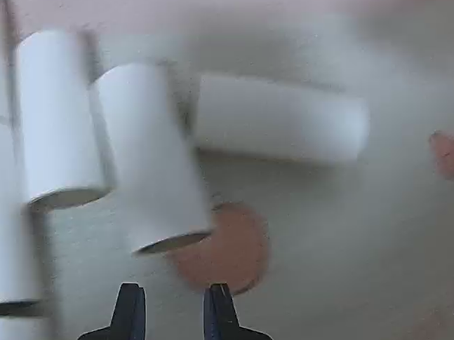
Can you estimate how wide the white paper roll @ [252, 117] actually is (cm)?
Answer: 4.4 centimeters
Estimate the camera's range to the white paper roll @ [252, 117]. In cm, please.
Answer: 23.8 centimeters
